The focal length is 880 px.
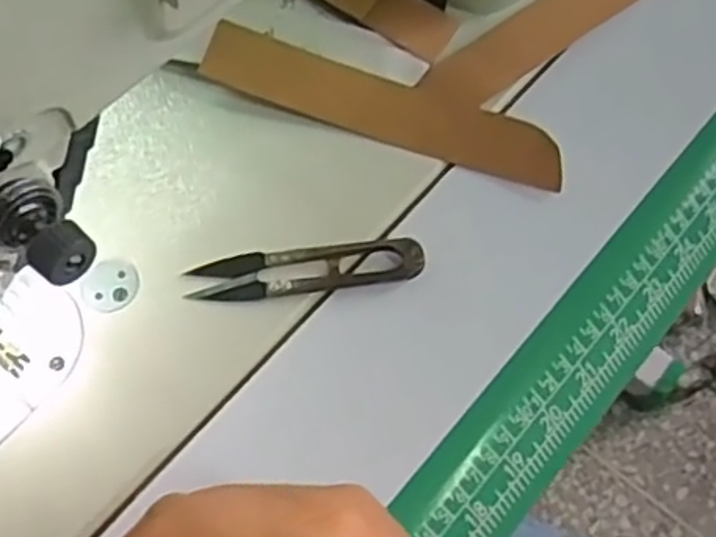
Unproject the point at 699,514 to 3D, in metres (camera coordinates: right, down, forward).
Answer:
(0.407, 0.293, 1.056)

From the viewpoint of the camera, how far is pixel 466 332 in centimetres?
36.7

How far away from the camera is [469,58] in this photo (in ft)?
1.384

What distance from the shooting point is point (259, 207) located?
393 mm

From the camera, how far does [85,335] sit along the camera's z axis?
0.378 metres

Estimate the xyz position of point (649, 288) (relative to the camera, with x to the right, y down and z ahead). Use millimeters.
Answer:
(128, 9, 387)

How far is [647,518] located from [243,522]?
36.81 inches

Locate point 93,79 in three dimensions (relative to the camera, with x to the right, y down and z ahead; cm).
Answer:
(-7.7, -5.5, 25.5)

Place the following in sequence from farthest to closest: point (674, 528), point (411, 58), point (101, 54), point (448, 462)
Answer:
point (674, 528) > point (411, 58) > point (448, 462) > point (101, 54)

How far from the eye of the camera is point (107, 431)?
0.365m

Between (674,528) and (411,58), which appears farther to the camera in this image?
(674,528)

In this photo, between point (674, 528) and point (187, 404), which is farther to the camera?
point (674, 528)

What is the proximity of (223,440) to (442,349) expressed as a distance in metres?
0.096

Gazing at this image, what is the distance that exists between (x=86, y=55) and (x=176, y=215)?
5.98 inches

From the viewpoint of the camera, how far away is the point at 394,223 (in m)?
0.392

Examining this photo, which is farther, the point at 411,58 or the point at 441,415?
the point at 411,58

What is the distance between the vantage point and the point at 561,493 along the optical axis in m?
1.072

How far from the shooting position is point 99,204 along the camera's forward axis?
1.310ft

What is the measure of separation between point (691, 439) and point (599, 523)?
6.21 inches

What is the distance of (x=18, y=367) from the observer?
37.1cm

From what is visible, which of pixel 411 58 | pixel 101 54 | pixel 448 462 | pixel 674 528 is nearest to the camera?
pixel 101 54

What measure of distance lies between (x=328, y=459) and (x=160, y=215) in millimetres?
132

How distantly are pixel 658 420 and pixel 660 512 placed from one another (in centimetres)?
11.5
